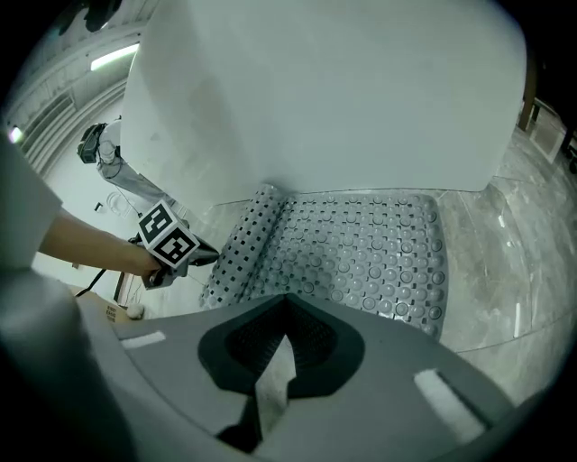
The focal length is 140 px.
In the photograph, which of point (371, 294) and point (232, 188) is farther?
point (232, 188)

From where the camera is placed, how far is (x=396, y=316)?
16.3 cm

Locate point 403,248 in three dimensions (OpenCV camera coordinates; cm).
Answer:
(21.1, 3.8, 20.6)

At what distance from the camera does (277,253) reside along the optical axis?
32.5 cm

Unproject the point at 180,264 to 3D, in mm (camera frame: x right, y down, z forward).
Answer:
(-202, 69, 212)

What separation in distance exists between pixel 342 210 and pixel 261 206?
0.203 m

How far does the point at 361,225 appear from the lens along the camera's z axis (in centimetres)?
26.7

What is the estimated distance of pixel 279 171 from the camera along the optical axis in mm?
343

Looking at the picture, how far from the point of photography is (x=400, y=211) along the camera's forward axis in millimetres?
238

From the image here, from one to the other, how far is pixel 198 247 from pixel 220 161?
0.829ft

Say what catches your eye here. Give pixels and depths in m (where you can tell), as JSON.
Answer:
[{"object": "white wall", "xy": [315, 91]}, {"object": "mat", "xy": [361, 254], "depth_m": 0.240}]

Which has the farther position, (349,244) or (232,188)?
(232,188)

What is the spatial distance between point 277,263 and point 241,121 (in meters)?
0.320

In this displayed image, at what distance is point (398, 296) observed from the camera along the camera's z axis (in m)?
0.176

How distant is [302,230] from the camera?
0.326 meters

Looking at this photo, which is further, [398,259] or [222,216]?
[222,216]

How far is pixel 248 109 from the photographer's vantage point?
0.673ft

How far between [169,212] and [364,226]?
0.360 meters
